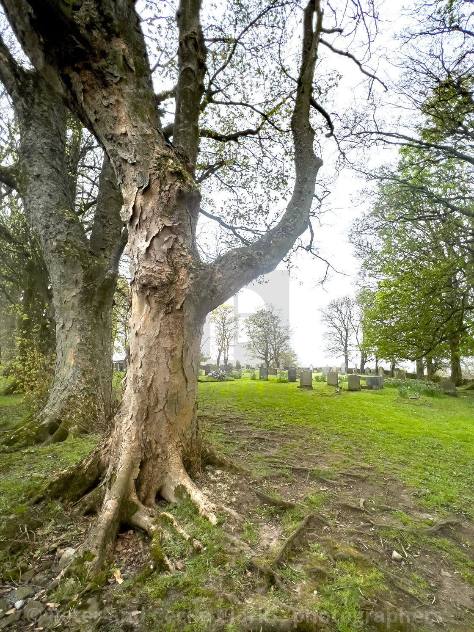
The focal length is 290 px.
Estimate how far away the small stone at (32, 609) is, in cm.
173.5
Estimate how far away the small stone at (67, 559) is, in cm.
210.9
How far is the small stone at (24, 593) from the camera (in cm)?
185.9
